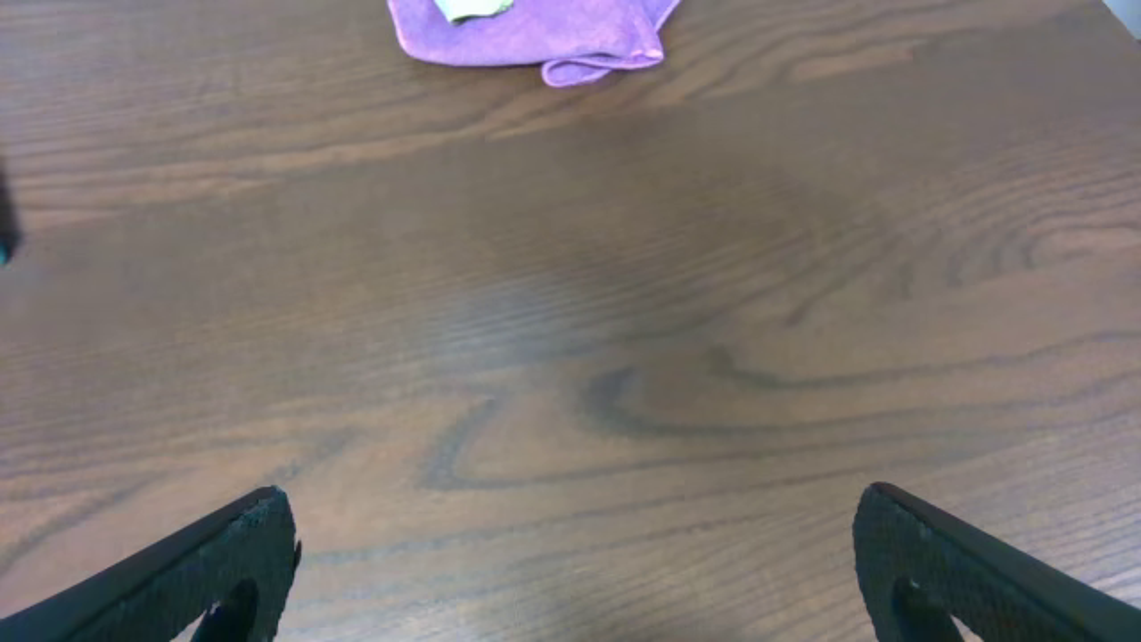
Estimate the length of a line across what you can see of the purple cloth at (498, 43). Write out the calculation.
True size ≈ 18.2 cm
Opposite edges: (402, 43), (660, 43)
Size in the image = 660 − 402 = 258 px
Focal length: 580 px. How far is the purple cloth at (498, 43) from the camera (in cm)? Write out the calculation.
Distance = focal length × true size ÷ size in the image = 580 × 18.2 ÷ 258 = 40.9 cm
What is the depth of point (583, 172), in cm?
38.5
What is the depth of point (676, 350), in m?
0.34
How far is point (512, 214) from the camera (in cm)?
37.2
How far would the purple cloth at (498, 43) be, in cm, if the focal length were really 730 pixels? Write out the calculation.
Distance = focal length × true size ÷ size in the image = 730 × 18.2 ÷ 258 = 51.5 cm
